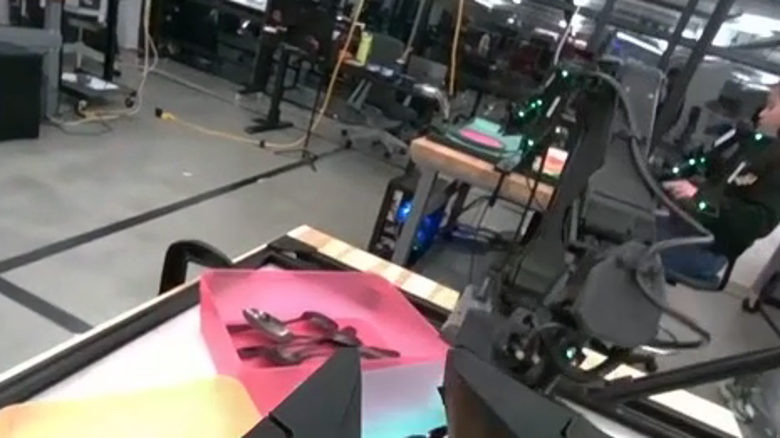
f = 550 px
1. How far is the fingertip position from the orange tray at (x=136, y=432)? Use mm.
391 millimetres
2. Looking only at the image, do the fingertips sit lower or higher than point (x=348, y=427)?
higher
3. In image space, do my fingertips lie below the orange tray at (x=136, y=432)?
no
